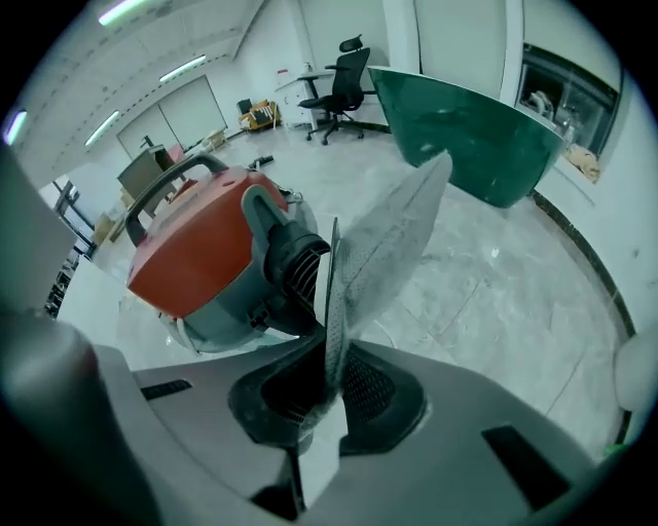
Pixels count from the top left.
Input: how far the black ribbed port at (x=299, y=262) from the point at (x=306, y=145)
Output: ~73.9 inches
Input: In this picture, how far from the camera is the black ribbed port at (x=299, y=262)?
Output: ~4.4 inches
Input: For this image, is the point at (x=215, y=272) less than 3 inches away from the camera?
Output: no
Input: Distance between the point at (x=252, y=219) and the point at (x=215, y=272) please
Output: ~2.2 inches
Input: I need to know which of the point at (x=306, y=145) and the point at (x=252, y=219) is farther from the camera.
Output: the point at (x=306, y=145)
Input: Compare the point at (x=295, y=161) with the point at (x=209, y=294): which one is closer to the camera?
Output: the point at (x=209, y=294)
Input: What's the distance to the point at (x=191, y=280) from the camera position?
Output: ~4.2 inches
